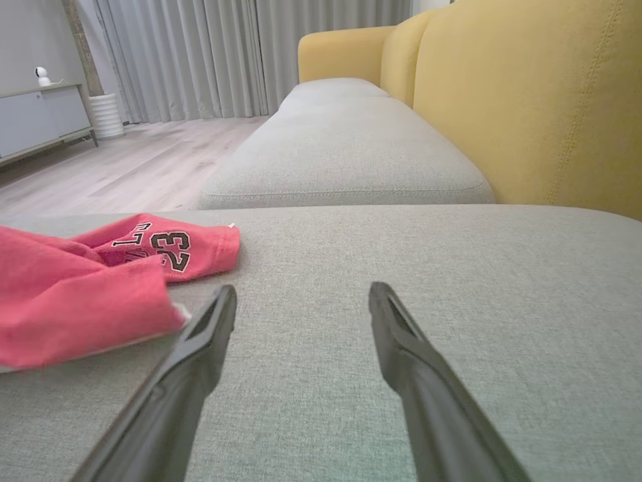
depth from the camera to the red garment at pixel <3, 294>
0.19 m
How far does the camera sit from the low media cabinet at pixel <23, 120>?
1.99 m
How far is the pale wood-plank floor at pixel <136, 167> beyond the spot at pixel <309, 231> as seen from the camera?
1.73 m
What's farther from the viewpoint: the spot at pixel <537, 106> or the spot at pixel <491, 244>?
the spot at pixel <537, 106>
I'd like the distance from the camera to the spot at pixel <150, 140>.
2.80 m
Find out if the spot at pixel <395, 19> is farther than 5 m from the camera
no
